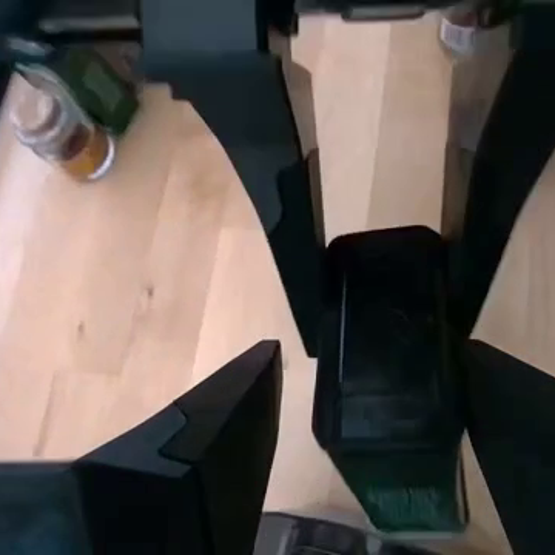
| grip width for the small jar at (57, 131) (cm) | 4 |
| measured depth of the small jar at (57, 131) (cm) | 31 |
